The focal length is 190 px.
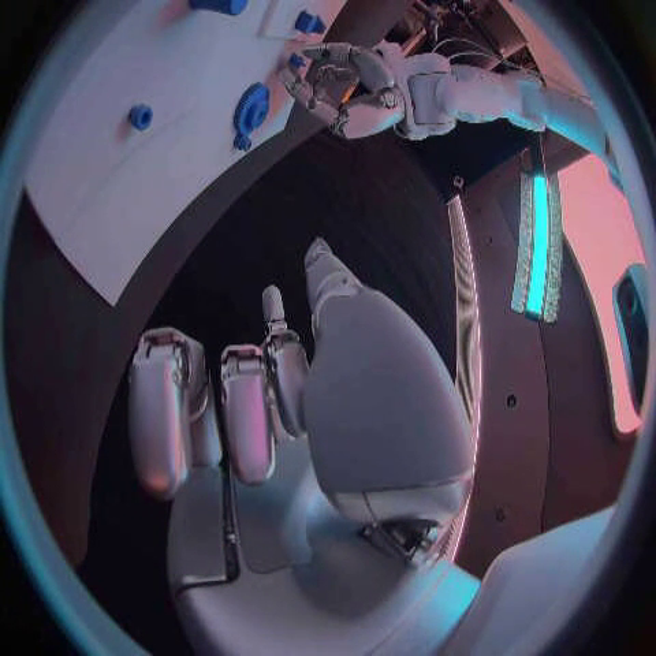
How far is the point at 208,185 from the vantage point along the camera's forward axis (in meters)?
0.199

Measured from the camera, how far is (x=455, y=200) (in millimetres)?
2195

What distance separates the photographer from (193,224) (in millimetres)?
223

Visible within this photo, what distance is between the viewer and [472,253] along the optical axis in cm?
178.8

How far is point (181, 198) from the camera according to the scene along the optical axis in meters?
0.160

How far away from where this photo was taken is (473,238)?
180.8 cm

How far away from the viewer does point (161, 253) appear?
0.179 metres

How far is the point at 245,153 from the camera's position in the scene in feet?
0.778

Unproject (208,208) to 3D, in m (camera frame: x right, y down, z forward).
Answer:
(-0.185, -0.154, 0.239)

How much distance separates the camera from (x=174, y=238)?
191 mm
